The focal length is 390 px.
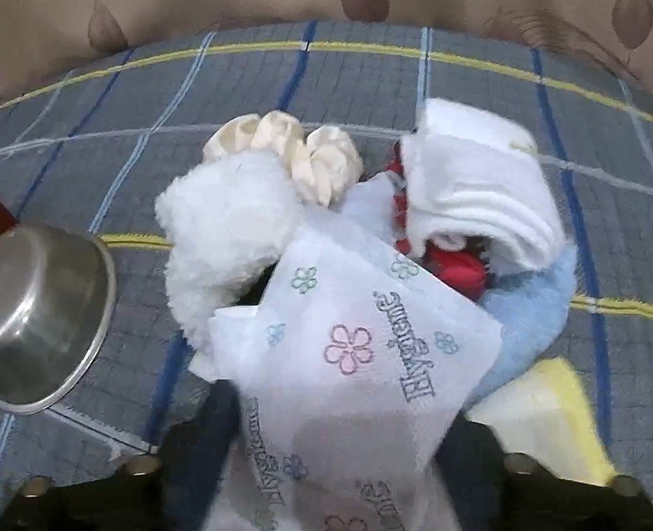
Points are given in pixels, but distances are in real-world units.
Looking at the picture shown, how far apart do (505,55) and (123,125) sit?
0.35m

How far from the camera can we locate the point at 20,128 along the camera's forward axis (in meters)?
0.34

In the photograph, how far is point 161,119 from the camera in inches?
11.39

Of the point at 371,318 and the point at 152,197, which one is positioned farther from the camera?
the point at 152,197

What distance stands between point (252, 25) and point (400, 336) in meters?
0.36

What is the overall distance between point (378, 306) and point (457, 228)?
1.72 inches

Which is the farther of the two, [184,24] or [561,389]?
[184,24]

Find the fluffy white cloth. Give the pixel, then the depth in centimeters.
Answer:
[230, 231], 12.3 centimeters

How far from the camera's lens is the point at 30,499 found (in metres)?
0.05

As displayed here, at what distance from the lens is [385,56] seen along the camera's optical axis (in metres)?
0.30

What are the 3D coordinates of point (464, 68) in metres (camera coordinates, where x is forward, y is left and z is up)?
(0.287, -0.116, 0.170)

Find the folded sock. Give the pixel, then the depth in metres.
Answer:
(483, 187), 0.122 metres

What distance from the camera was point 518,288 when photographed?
5.61 inches

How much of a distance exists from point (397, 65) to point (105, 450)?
13.22 inches

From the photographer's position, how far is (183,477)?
68mm

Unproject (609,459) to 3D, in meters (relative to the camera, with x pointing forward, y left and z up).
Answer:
(0.128, -0.132, -0.087)

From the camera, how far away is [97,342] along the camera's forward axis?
183 millimetres

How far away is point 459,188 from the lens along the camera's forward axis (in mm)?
124

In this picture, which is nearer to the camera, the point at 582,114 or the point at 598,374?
the point at 598,374
